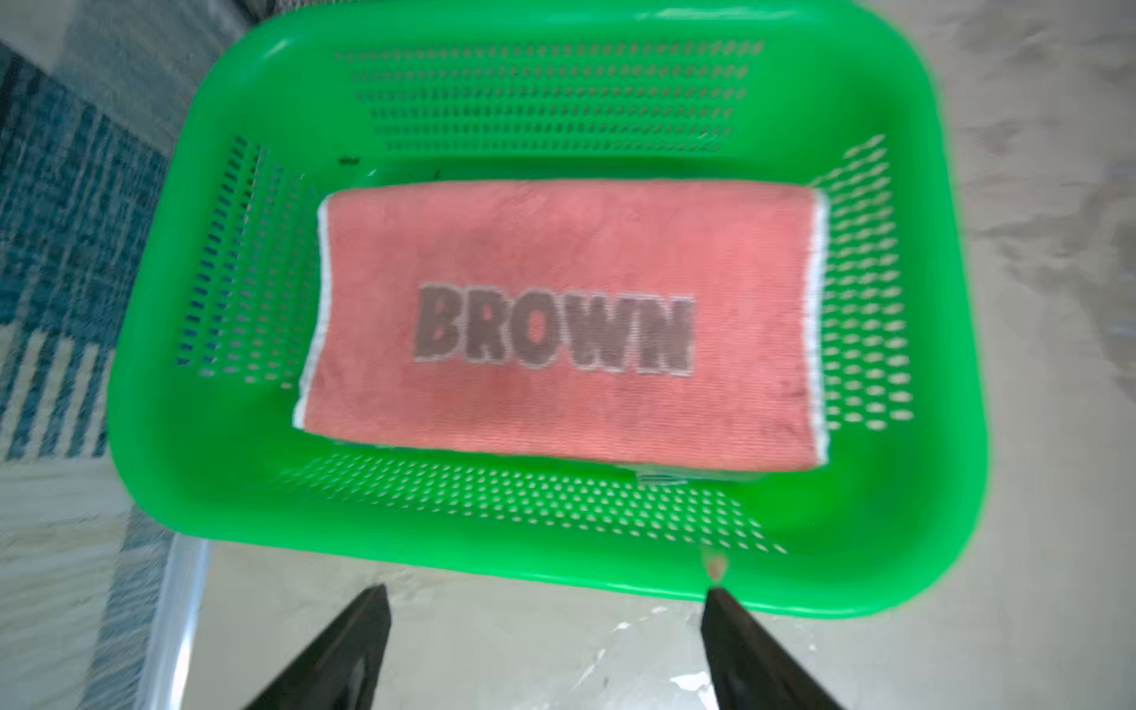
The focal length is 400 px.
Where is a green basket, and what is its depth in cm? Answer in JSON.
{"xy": [431, 548], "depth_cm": 15.9}
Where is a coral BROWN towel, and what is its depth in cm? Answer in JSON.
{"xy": [565, 320], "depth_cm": 20.9}
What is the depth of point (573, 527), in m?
0.168
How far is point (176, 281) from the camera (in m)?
0.202
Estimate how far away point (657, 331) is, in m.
0.204
